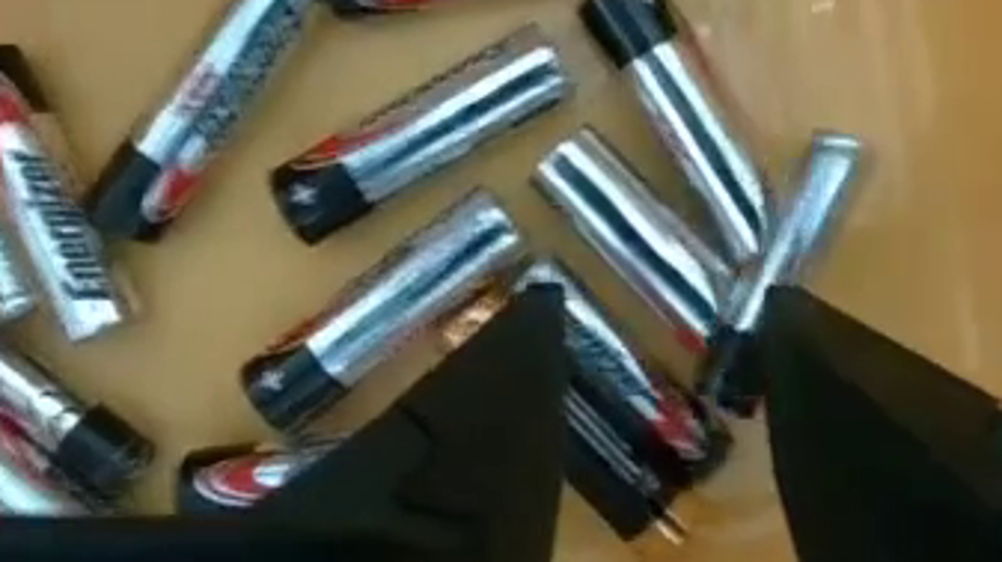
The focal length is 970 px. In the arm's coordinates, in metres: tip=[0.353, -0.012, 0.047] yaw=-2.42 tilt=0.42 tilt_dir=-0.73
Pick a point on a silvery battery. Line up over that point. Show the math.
Silvery battery: pixel (643, 239)
Where the gripper would land: (666, 285)
Error right in the picture ≈ -0.003 m
Error up in the picture ≈ 0.007 m
Picture right, in the arm's axes = (cos(yaw), sin(yaw)) = (cos(-2.42), sin(-2.42)) = (-0.751, -0.661)
Picture up, in the arm's axes = (-sin(yaw), cos(yaw)) = (0.661, -0.751)
Move = error right × picture right + error up × picture up = -0.003 × (-0.751, -0.661) + 0.007 × (0.661, -0.751) = (0.007, -0.003) m
New position = tip + move = (0.353, -0.012) + (0.007, -0.003) = (0.360, -0.015) m
Distance to move = √(0.007² + (-0.003)²) = 0.008 m
Lined up before the move (within 0.02 m)? 0.008 < 0.02, so yes
